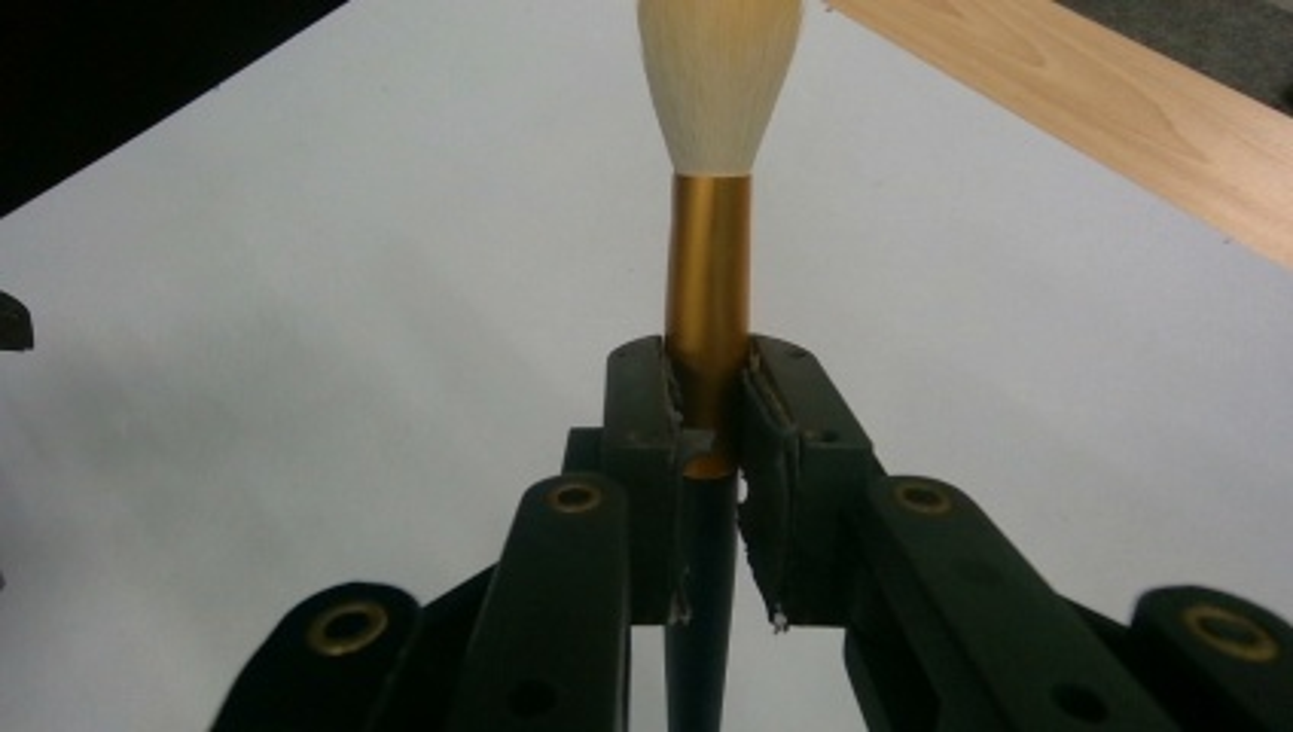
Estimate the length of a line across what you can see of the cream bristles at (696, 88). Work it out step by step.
Actual size ≈ 1.7 cm
Opposite edges: (651, 88), (782, 88)
Size in the image = 782 − 651 = 131 px
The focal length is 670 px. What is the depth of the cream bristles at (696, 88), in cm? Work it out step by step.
Distance from the camera = focal length × actual size ÷ size in the image = 670 × 1.7 ÷ 131 = 8.7 cm
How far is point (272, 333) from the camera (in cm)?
28.0
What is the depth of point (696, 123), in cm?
8.5
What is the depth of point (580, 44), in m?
0.333
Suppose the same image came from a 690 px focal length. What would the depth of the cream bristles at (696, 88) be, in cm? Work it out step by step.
Distance from the camera = focal length × actual size ÷ size in the image = 690 × 1.7 ÷ 131 = 9.0 cm
